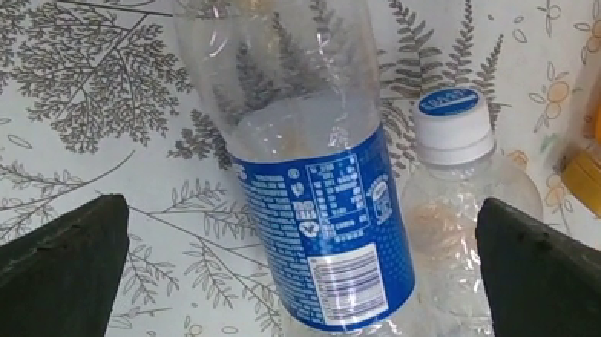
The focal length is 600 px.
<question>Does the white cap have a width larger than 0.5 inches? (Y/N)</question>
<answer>Y.</answer>
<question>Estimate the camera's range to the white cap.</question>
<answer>~9.0 inches.</answer>
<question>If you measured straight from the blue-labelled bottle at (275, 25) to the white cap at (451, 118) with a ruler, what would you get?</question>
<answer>~3.0 inches.</answer>
